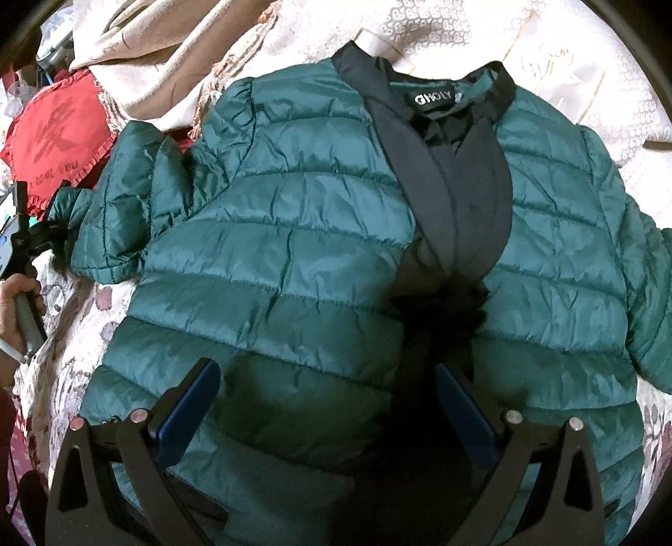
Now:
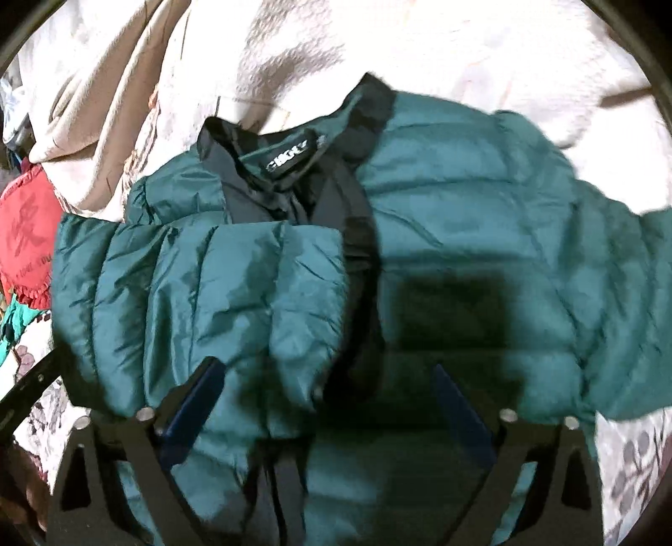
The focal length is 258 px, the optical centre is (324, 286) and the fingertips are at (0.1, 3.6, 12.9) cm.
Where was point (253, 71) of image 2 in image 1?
[401, 21]
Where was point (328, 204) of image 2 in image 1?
[474, 145]
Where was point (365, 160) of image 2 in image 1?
[496, 123]
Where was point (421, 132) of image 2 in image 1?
[536, 119]
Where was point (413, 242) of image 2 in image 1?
[534, 195]
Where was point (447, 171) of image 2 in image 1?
[553, 153]
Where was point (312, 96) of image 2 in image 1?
[438, 61]
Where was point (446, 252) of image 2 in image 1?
[555, 208]
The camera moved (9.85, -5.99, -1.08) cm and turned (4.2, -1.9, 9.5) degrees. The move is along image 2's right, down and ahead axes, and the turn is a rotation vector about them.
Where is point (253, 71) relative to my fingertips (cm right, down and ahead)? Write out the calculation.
Same point in image 1: (401, 21)
Lens distortion: too large to triangulate
Depth ≈ 16.1 cm
Right of the camera ≈ -6.3 cm
Down from the camera ≈ -19.1 cm
Offset = (right, down, depth) - fingertips = (-6.3, -19.1, 16.1) - (0.1, 3.6, 12.9) = (-6.4, -22.7, 3.2) cm
Would closing now pinch that exact spot? no
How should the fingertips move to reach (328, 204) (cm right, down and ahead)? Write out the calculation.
Same point in image 1: (474, 145)
Lens distortion: too large to triangulate
Depth ≈ 16.7 cm
Right of the camera ≈ 0.2 cm
Down from the camera ≈ -5.6 cm
Offset = (right, down, depth) - fingertips = (0.2, -5.6, 16.7) - (0.1, 3.6, 12.9) = (0.1, -9.2, 3.8) cm
Would closing now pinch that exact spot? no
